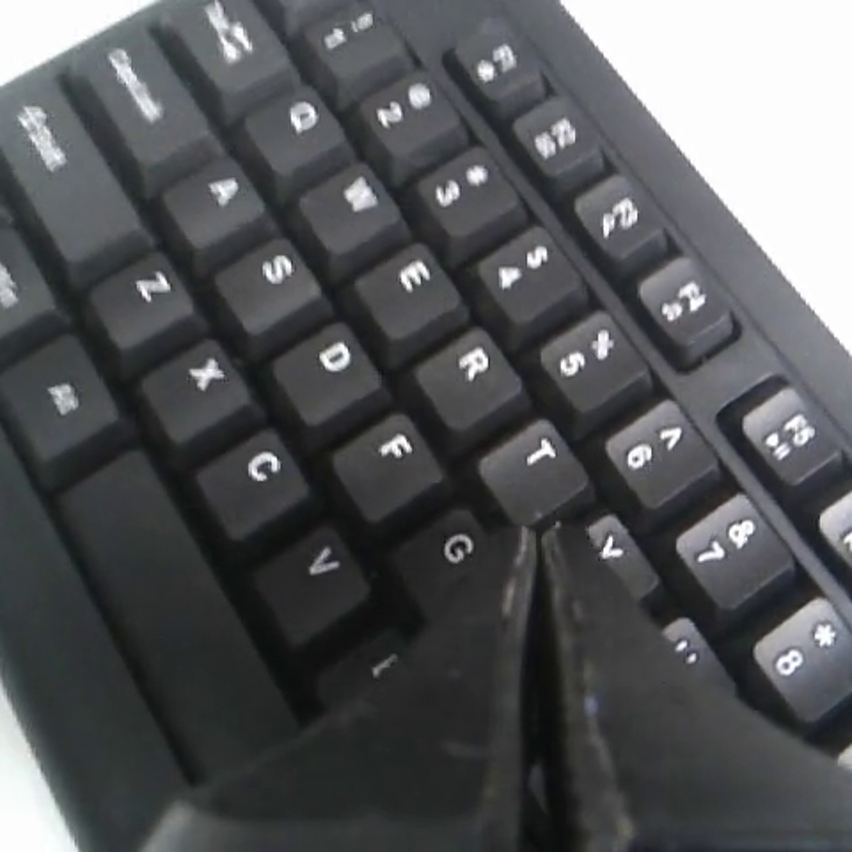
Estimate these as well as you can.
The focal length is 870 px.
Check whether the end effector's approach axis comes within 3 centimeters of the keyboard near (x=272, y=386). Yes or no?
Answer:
no
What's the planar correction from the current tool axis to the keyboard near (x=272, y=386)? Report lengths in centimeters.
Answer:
left: 4.3 centimeters, up: 2.3 centimeters
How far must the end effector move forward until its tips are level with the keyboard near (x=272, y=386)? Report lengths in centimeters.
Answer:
approximately 3.6 centimeters
